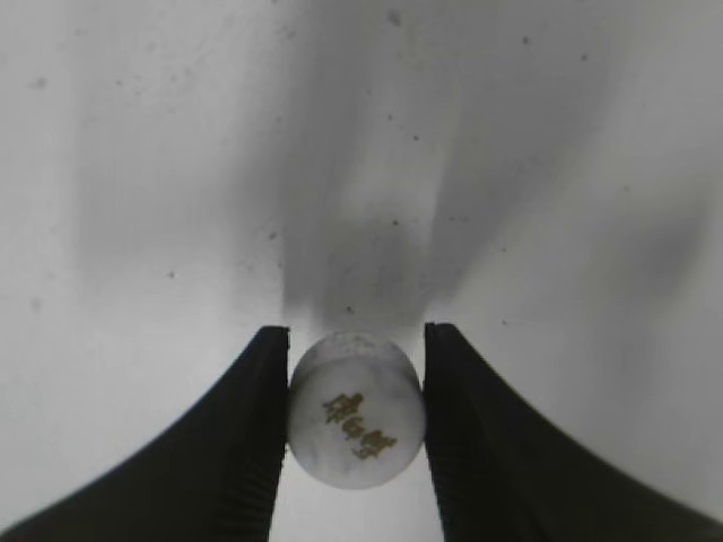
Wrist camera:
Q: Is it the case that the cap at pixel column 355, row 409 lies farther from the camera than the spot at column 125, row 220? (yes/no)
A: No
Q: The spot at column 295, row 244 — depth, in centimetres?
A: Around 12.8 centimetres
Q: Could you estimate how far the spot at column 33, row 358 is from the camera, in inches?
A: Around 5.5 inches
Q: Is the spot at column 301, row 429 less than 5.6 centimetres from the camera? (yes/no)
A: No
